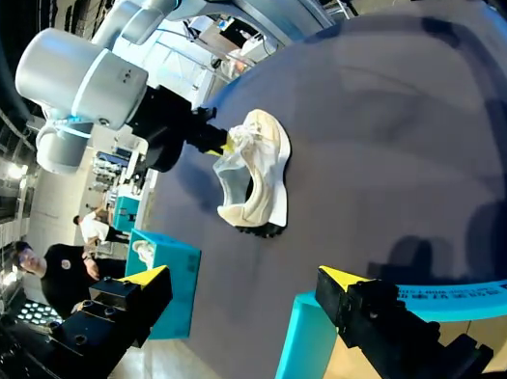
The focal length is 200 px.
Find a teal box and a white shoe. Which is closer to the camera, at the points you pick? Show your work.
Teal box: at (126, 206), depth ~ 145.2 cm
White shoe: at (260, 156), depth ~ 37.2 cm
Depths: 37.2 < 145.2
Closer to the camera: white shoe
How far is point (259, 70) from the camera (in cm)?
60.8
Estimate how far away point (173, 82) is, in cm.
322.7
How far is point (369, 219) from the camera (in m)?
0.26
